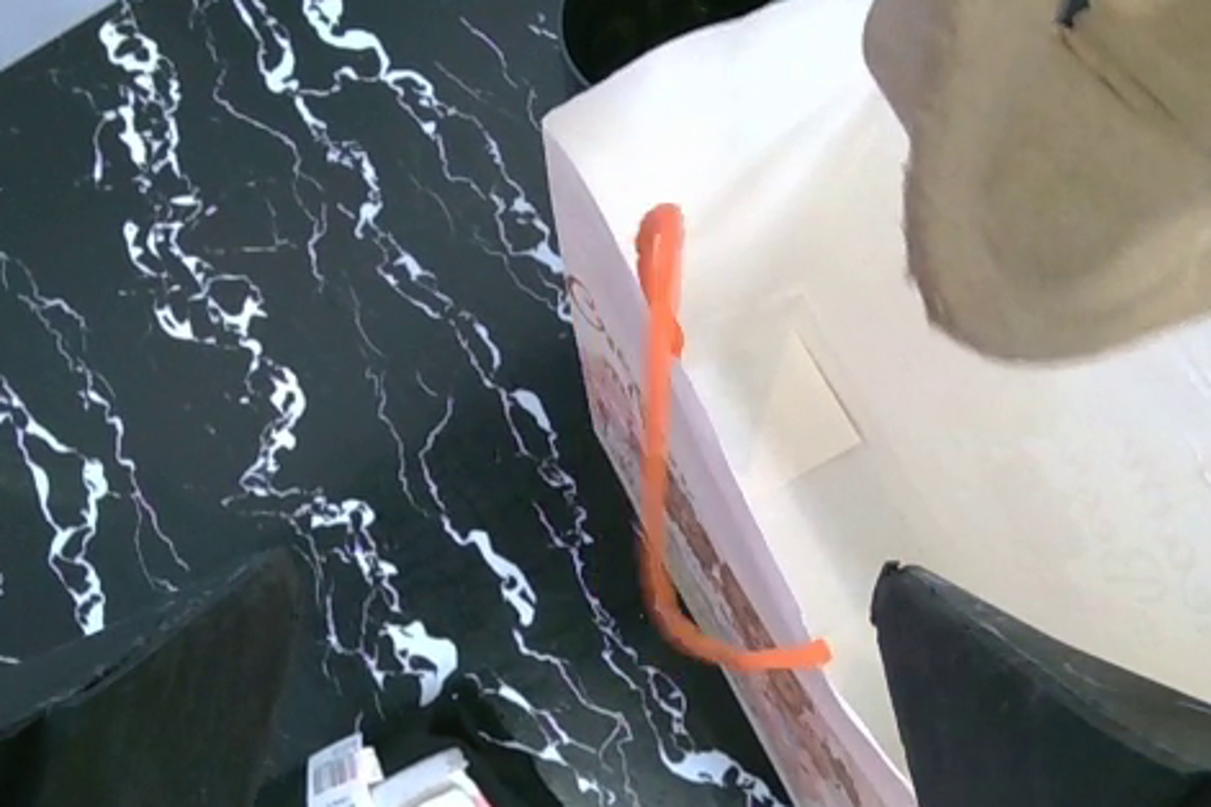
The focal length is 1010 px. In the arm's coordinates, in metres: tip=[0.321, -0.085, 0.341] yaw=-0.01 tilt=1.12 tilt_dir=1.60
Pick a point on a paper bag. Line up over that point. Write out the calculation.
Paper bag: pixel (870, 399)
Where the gripper would land: (640, 677)
Gap right in the picture ≈ 0.106 m
Gap up in the picture ≈ 0.125 m
Picture right, in the arm's axes = (cos(yaw), sin(yaw)) = (cos(-0.01), sin(-0.01)) = (1.000, -0.010)
Picture up, in the arm's axes = (-sin(yaw), cos(yaw)) = (0.010, 1.000)
Move = gap right * picture right + gap up * picture up = 0.106 * (1.000, -0.010) + 0.125 * (0.010, 1.000) = (0.107, 0.124) m
Target = tip + move = (0.321, -0.085) + (0.107, 0.124) = (0.428, 0.039) m
Distance to move = sqrt(0.107^2 + 0.124^2) = 0.164 m
Already lined up (within 0.02 m)? 0.164 >= 0.02, so no
